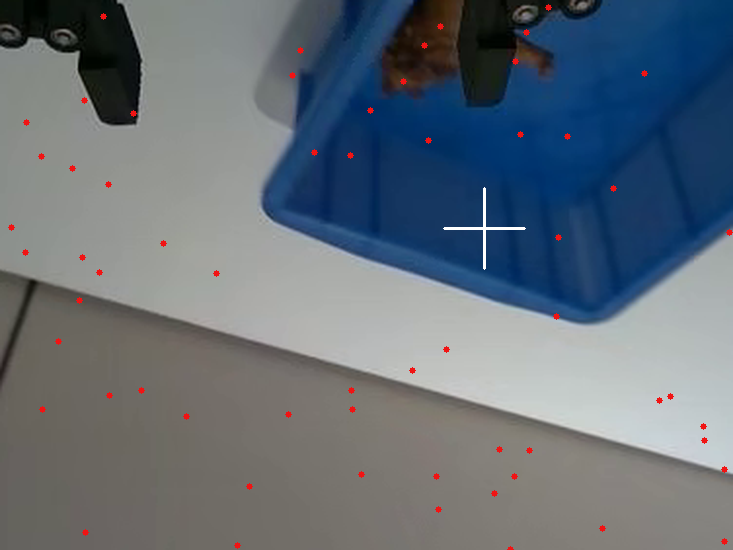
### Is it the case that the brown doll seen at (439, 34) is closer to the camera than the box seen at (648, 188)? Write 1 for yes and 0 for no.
1

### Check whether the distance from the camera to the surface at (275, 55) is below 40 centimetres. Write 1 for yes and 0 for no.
1

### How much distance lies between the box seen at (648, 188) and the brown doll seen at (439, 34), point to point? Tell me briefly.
~12.8 centimetres

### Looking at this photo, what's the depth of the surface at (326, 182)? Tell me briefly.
33.6 centimetres, roughly.

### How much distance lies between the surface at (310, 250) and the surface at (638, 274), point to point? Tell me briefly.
Around 18.3 centimetres, point to point.

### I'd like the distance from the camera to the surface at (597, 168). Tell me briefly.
Approximately 38.5 centimetres.

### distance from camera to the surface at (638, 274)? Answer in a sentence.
It's roughly 35.0 centimetres from the lens.

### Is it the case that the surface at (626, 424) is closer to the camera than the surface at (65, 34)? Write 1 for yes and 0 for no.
0

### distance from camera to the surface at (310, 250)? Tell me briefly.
44.8 centimetres.

